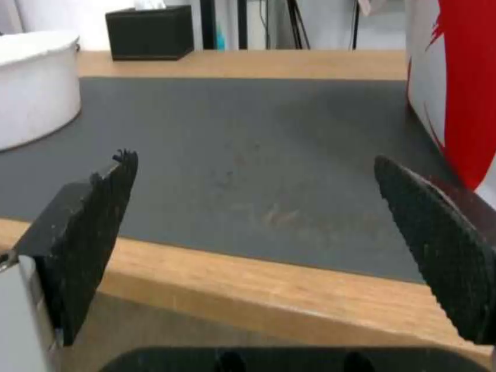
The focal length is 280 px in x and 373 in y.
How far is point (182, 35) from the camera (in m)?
0.775
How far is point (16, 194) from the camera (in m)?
0.311
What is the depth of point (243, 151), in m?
0.354
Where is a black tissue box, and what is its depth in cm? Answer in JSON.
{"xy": [157, 34], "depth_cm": 74.2}
